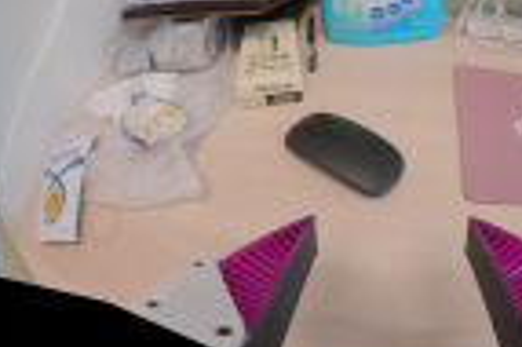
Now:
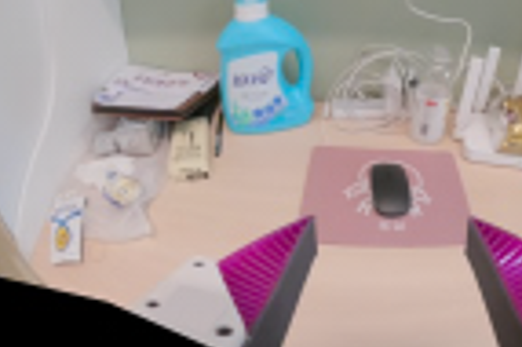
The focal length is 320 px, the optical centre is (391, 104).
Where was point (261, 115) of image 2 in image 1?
[380, 16]
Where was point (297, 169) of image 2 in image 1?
[439, 94]
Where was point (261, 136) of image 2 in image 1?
[374, 49]
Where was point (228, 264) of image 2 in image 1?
on the gripper
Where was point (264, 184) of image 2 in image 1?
[395, 112]
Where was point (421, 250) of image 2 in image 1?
out of view
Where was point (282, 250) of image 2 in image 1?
on the gripper
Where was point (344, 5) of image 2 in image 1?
out of view
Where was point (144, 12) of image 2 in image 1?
out of view
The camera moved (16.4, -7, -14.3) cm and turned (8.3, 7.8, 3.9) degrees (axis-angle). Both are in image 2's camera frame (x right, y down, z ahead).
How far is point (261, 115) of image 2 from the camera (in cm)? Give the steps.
Same point in image 1: (380, 16)
Lens distortion: too large to triangulate
Estimated depth ≈ 55.7 cm
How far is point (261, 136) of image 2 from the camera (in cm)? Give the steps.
Same point in image 1: (374, 49)
Lens distortion: too large to triangulate
Estimated depth ≈ 57.8 cm
